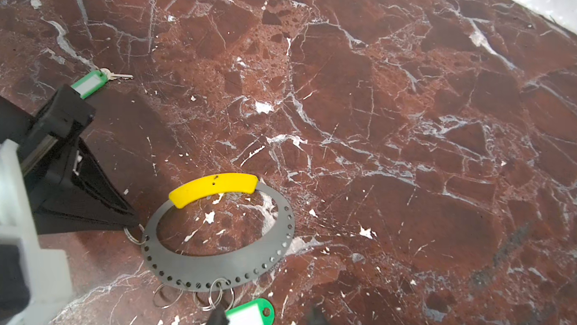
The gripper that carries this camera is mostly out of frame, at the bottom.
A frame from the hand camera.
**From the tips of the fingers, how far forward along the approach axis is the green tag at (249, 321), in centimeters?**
Close to 8 centimeters.

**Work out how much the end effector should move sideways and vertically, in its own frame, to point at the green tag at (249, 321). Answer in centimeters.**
It's 1 centimeter to the left and 12 centimeters down.

